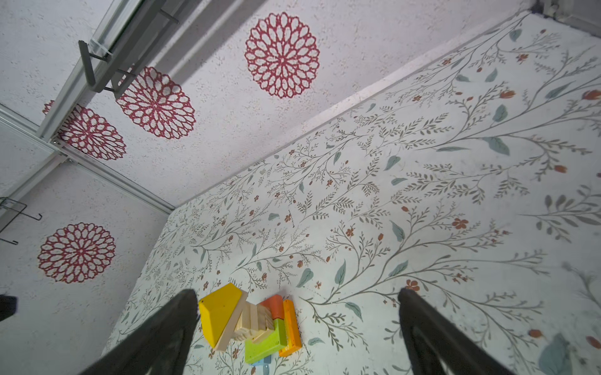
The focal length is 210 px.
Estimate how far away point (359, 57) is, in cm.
47.2
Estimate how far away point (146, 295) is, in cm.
59.7
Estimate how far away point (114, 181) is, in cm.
76.6
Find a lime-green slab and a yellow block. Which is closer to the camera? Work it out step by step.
Lime-green slab: at (255, 350), depth ≈ 27.8 cm
Yellow block: at (218, 305), depth ≈ 23.1 cm
Compare the depths: 23.1 < 27.8
Closer to the camera: yellow block
